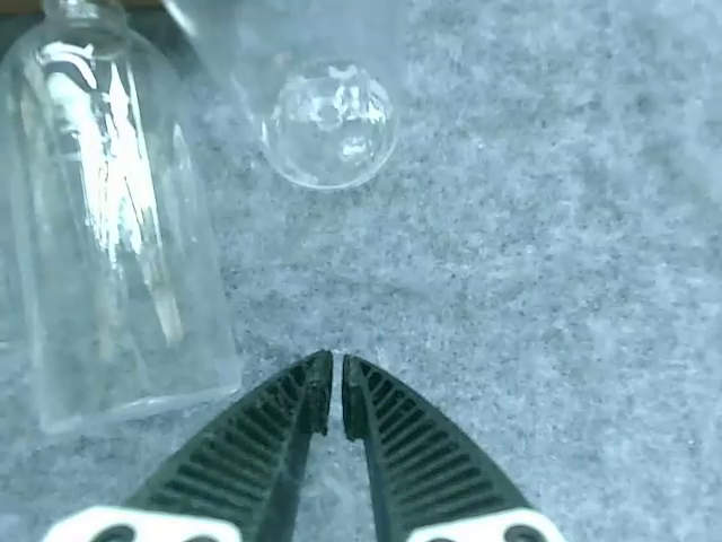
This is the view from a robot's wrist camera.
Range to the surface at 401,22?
14.9 cm

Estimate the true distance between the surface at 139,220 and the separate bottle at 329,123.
5.9 cm

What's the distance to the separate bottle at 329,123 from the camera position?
14.5 cm

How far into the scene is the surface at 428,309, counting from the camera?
13.7 cm

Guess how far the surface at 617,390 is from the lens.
13.4 cm

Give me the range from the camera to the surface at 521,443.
13.2 cm

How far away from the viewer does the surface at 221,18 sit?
15.0 cm

